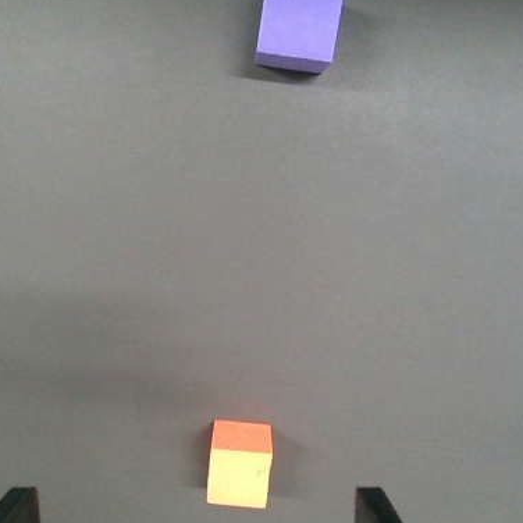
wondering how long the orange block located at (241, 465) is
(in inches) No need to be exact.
3
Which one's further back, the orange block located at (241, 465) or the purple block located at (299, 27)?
orange block
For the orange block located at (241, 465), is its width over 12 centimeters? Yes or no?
No
